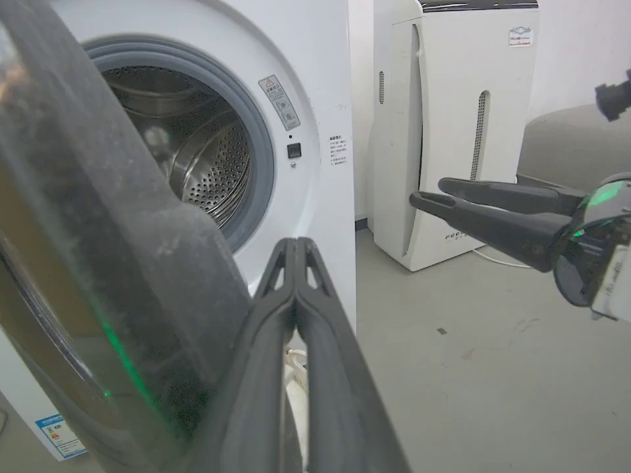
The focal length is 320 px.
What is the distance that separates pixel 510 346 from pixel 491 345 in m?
0.038

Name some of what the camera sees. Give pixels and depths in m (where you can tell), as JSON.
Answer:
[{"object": "swung-out door", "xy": [82, 263]}, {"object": "washer", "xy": [318, 198], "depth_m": 0.527}]

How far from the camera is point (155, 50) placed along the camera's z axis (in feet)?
1.198

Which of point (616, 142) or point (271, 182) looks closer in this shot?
point (271, 182)

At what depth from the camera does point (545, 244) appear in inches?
5.94

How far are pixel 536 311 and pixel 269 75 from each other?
819 millimetres

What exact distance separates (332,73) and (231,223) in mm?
272

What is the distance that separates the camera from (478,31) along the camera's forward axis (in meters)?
0.664

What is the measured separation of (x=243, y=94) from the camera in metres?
0.424

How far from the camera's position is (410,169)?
0.855m

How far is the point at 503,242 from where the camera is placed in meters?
0.168

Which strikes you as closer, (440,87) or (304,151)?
(304,151)

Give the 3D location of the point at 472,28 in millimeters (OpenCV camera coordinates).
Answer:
(328, -435, 656)

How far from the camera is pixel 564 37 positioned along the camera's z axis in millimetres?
1056

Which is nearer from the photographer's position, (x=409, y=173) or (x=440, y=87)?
(x=440, y=87)

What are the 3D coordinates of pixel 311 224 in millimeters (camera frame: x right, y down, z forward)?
(-9, -20, 542)

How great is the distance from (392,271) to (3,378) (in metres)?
0.888

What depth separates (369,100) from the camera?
1.035 metres
